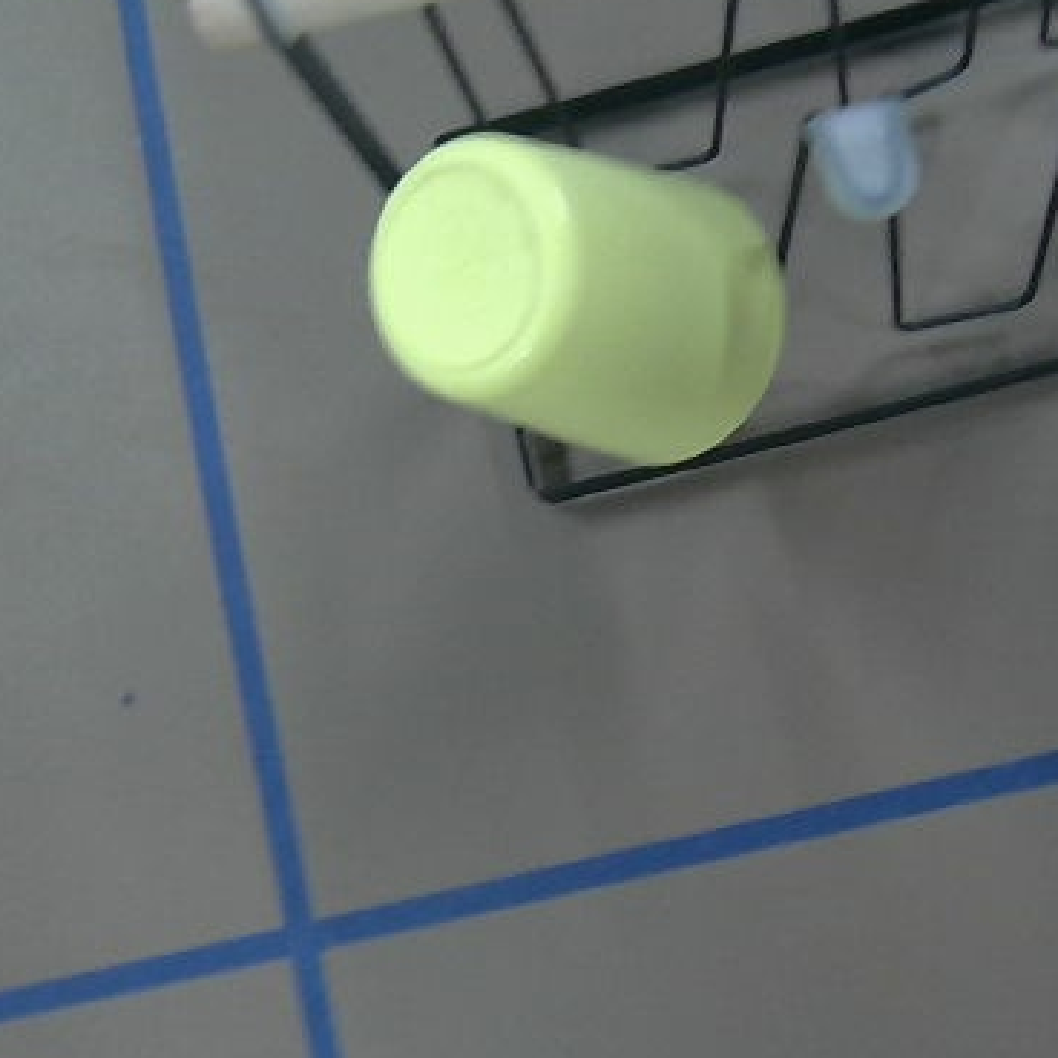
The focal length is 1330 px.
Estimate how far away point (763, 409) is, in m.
0.440
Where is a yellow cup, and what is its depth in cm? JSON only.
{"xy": [590, 300], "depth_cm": 28.5}
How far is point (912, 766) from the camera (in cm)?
42.4
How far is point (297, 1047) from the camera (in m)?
0.433
